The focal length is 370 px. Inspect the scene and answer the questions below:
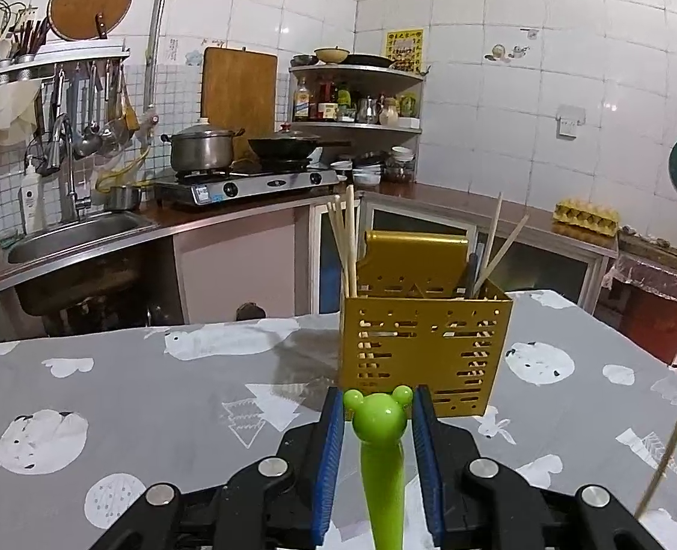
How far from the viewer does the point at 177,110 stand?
1440 mm

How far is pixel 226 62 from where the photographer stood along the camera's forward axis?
4.982ft

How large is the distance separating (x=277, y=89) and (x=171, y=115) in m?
0.634

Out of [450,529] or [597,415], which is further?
[597,415]

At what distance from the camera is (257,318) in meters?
1.459

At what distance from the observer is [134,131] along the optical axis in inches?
49.95

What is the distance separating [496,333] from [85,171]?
148.8 cm

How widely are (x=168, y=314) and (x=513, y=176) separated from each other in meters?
1.715

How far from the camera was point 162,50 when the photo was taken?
1.267 m

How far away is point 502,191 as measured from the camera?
1.798m

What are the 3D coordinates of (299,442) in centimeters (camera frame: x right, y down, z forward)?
(-1.1, 4.3, 8.9)

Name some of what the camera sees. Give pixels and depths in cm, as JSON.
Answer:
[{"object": "table", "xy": [136, 406], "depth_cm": 33.1}, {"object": "yellow utensil holder", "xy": [425, 339], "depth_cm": 31.5}]

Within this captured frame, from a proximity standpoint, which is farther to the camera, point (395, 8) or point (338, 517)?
point (395, 8)

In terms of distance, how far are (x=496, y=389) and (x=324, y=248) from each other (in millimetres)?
1271

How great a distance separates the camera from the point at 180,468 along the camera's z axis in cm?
26.7

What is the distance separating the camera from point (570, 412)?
1.113 ft

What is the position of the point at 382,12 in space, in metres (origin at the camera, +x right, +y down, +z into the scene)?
(0.229, -1.680, 1.928)
